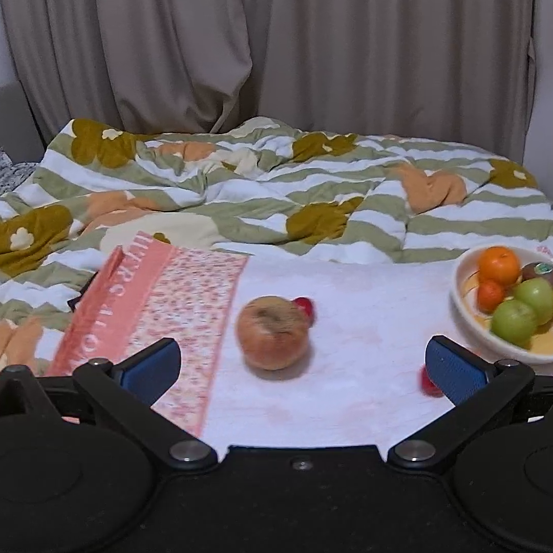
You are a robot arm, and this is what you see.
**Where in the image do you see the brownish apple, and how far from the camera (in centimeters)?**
(x=273, y=333), 34 cm

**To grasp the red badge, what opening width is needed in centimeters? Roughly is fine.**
No red badge in this image.

